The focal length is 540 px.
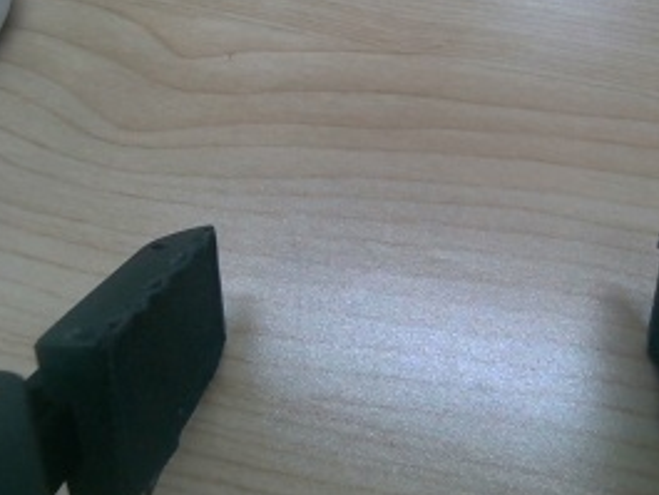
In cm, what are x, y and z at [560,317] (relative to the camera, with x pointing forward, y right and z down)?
(10.2, 4.6, 1.4)

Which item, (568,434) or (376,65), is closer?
(568,434)

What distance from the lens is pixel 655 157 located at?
116mm

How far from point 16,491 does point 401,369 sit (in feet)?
0.212

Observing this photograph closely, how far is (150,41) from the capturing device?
5.75 inches

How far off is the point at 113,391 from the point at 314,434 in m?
0.043

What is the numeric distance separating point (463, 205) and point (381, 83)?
0.130 feet

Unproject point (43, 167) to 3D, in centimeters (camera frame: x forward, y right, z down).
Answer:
(13.0, -6.5, -1.8)

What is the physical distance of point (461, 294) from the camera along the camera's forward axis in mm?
107

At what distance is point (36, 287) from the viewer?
0.384 feet

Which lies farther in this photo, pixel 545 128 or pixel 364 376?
pixel 545 128

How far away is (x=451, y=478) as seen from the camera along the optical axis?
92 millimetres

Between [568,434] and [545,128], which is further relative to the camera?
[545,128]

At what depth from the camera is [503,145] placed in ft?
0.398

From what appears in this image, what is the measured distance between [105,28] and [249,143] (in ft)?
0.190

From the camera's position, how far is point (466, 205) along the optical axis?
4.54 inches

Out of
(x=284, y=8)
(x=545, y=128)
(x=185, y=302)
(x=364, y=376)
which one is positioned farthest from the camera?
(x=284, y=8)

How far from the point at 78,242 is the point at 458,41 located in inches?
4.04

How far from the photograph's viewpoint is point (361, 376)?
0.334 feet

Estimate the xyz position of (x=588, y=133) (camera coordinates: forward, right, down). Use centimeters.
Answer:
(12.0, 6.1, -2.7)

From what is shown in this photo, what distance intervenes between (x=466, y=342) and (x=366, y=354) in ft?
0.063

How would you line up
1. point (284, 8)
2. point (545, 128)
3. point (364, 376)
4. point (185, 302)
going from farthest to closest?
point (284, 8) > point (545, 128) > point (364, 376) > point (185, 302)

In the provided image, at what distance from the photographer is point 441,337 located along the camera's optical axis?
0.339 ft
